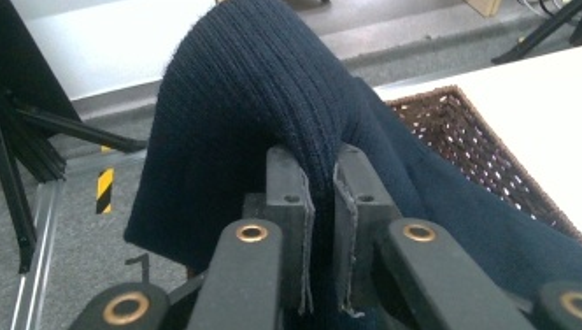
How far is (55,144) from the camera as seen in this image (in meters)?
1.319

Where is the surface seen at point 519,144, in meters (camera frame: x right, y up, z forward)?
(0.272, 0.024, 0.464)

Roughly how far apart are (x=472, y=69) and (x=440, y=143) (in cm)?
129.7

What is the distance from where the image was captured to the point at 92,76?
4.462ft

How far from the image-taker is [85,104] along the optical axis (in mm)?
1426

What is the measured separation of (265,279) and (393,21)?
6.131 ft

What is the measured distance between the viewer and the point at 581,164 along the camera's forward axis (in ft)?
1.448

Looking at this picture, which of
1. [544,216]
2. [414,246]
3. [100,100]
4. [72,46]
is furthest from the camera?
[100,100]

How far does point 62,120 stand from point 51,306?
21.11 inches

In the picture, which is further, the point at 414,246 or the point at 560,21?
the point at 560,21

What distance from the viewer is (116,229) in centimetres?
112.3

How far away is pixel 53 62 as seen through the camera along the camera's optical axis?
1279 mm

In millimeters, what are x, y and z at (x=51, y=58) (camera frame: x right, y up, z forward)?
(-841, 372, 1267)

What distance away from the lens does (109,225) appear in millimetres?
1132

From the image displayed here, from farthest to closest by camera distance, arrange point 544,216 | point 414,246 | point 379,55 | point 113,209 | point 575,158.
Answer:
1. point 379,55
2. point 113,209
3. point 575,158
4. point 544,216
5. point 414,246

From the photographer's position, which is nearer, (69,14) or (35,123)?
(35,123)

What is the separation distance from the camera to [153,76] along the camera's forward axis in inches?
56.45

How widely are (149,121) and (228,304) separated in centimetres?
146.7

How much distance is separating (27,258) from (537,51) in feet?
6.400

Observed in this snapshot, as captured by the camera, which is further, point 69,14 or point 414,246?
point 69,14

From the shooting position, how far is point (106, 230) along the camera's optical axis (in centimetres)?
112.1

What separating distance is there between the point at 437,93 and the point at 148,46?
123.6 centimetres

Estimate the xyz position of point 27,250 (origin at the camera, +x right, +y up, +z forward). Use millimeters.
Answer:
(-763, -247, 1059)
